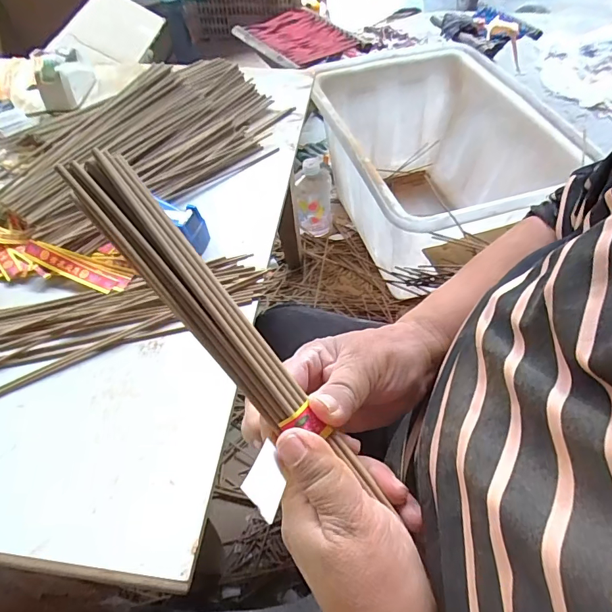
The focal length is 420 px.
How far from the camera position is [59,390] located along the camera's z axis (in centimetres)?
40.3

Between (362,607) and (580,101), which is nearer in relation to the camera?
(362,607)

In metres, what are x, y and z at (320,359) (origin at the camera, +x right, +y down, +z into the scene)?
(0.009, 0.033, 0.251)

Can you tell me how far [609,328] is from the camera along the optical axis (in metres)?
0.16

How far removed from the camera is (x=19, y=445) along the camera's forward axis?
374 mm

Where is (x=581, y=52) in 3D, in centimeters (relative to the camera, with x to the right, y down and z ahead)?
(99.5, -90.8, 156.1)

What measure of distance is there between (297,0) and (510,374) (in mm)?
1891

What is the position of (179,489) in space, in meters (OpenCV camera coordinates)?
(-0.104, 0.152, 0.344)

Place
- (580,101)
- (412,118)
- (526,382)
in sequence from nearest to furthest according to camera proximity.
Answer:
(526,382)
(412,118)
(580,101)

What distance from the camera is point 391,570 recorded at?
0.17 meters

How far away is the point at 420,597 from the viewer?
16.8 centimetres

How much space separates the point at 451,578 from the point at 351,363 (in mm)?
110

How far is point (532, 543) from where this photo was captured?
13.5cm

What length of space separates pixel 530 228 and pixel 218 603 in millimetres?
688

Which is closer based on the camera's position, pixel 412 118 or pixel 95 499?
pixel 95 499

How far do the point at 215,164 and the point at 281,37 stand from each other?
78.0 centimetres

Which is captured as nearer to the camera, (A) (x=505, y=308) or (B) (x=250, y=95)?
(A) (x=505, y=308)

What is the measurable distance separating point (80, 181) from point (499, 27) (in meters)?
1.53

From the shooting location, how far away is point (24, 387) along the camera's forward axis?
404 mm

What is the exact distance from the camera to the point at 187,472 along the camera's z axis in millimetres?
350

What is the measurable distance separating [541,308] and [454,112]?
104.6 centimetres

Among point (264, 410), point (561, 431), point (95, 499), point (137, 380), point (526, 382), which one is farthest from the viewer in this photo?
point (137, 380)

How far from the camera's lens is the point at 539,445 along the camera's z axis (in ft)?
0.53
